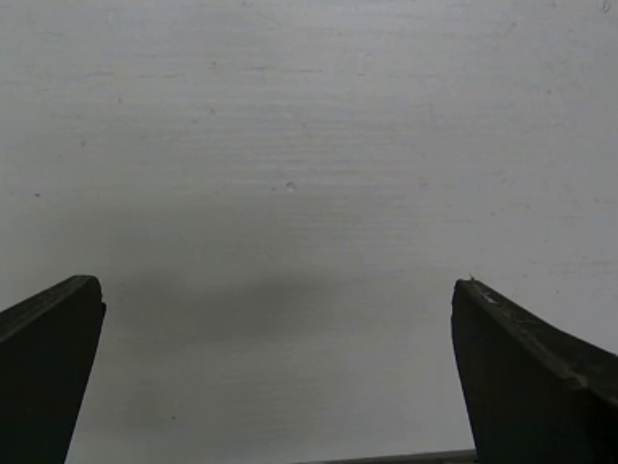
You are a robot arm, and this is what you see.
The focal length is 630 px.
* **d(the spot at (351,157), the spot at (158,392)) (meters):** 0.132
* **far object the spot at (351,157) vs the spot at (483,363):** spot at (351,157)
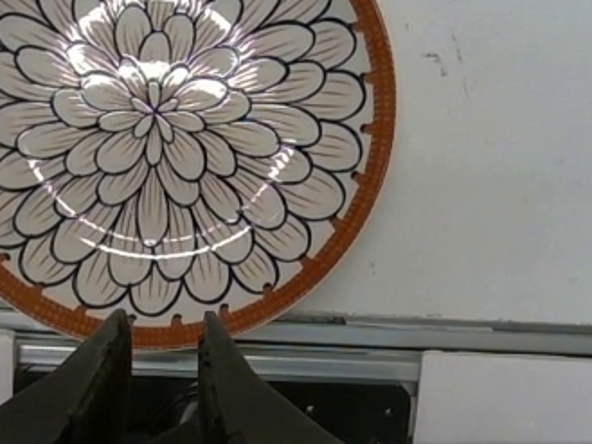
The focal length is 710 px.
* **d(the spot at (74,142), the spot at (279,252)) (meters):** 0.105
* **far object the spot at (191,439) vs the spot at (85,81):** spot at (85,81)
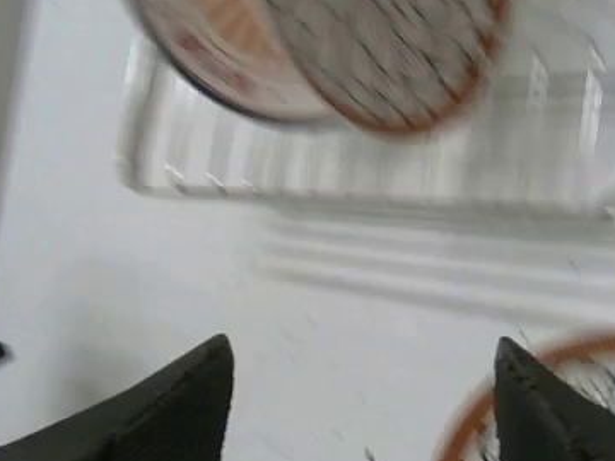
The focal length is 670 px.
* **d(the spot at (484,231), the spot at (545,84)) (meters):** 0.084
* **far object the spot at (545,84) vs the spot at (257,245):** spot at (257,245)
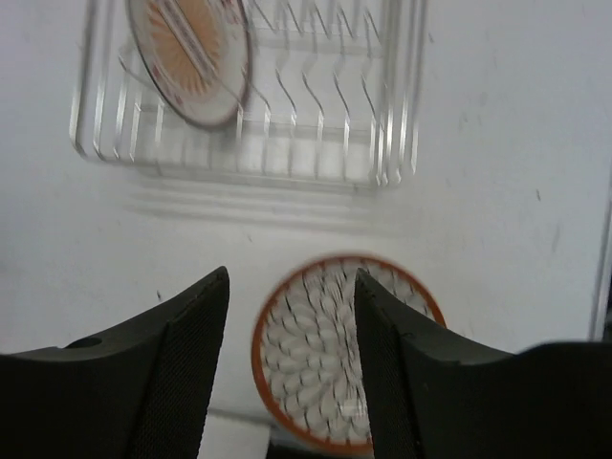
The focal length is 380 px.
* **d(the spot at (378,129), the spot at (45,60)) (meters):** 0.405
